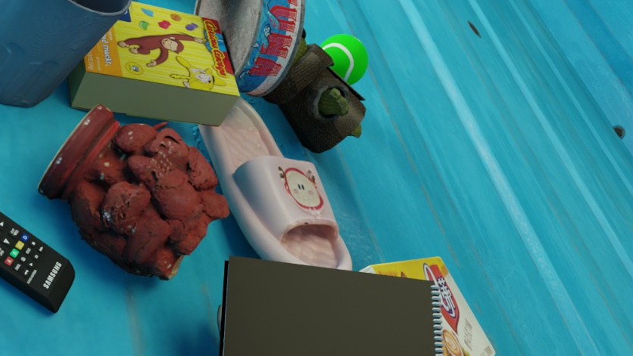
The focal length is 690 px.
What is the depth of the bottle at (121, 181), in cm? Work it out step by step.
Endpoints: (71, 132), (198, 244)
Physical size ≈ 11.3 cm
Apparent size = √((198 - 71)² + (244 - 132)²) = 169 px
Depth = focal length · physical size / apparent size = 690 · 11.3 / 169 = 46.1 cm
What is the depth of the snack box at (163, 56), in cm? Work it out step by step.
Endpoints: (69, 74), (239, 97)
Physical size ≈ 14.0 cm
Apparent size = √((239 - 69)² + (97 - 74)²) = 172 px
Depth = focal length · physical size / apparent size = 690 · 14.0 / 172 = 56.2 cm
